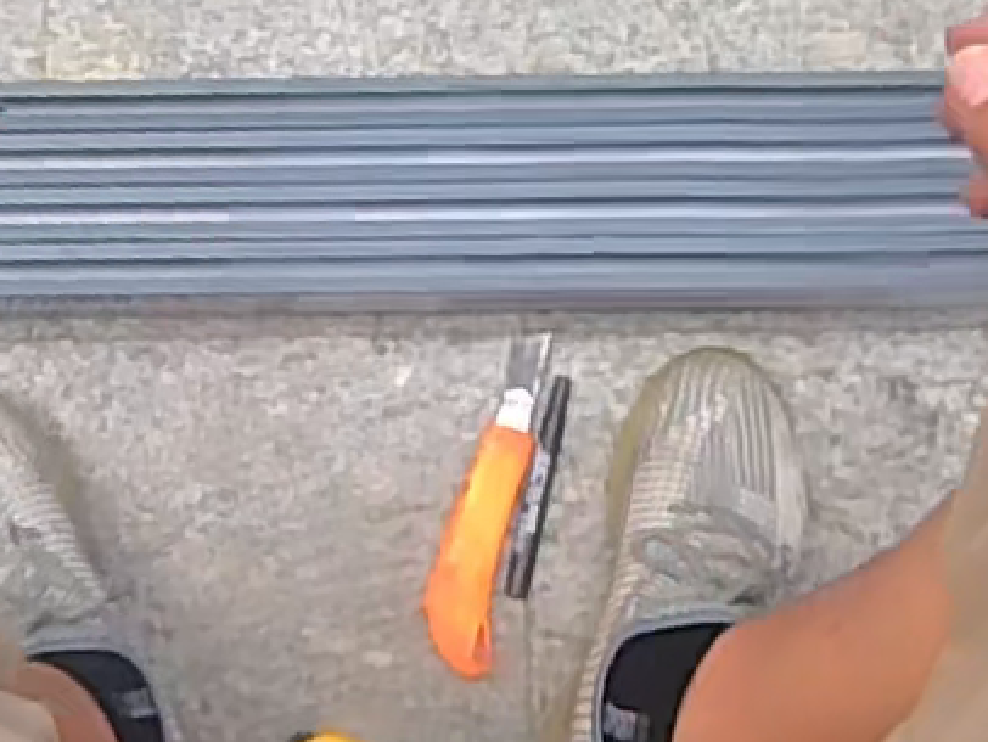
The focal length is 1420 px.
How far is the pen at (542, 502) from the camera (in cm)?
83.2
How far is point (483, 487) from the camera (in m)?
0.82
